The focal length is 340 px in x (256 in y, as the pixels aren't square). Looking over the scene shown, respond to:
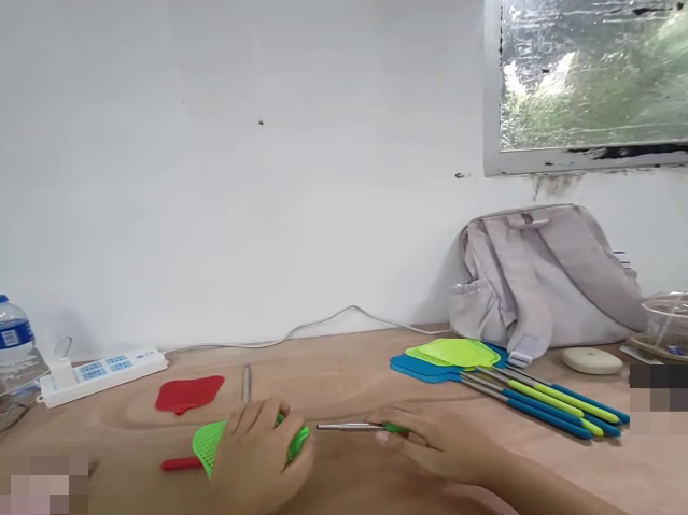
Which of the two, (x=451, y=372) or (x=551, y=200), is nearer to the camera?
(x=451, y=372)

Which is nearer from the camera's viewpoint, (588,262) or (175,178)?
(175,178)

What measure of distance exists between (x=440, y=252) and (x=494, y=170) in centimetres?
27.6

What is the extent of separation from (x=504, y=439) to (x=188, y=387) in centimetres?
47.3

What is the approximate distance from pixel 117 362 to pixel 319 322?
41.4 cm

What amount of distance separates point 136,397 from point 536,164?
3.490 feet

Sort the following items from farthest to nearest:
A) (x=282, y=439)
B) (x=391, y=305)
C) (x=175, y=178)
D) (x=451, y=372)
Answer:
(x=391, y=305), (x=175, y=178), (x=451, y=372), (x=282, y=439)

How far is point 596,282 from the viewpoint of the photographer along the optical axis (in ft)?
2.331

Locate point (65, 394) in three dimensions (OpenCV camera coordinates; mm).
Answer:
(-469, 305, 520)

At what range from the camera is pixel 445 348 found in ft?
2.144

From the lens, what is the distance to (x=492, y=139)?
2.636ft

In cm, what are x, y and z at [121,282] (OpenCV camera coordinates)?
(-46.0, 6.8, 66.1)

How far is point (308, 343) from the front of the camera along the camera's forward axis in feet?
2.368

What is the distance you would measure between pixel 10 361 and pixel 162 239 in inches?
15.49

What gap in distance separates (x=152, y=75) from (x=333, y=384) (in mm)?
780

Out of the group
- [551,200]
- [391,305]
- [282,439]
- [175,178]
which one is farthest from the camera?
[551,200]

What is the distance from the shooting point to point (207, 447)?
1.068ft

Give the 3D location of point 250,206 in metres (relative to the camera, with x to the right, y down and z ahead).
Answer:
(-0.191, -0.137, 0.683)

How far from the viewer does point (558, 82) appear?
287.36 inches

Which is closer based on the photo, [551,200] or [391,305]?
[391,305]

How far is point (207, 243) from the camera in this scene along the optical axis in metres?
0.675

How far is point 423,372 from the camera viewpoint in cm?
58.6

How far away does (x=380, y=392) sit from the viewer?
0.525 meters
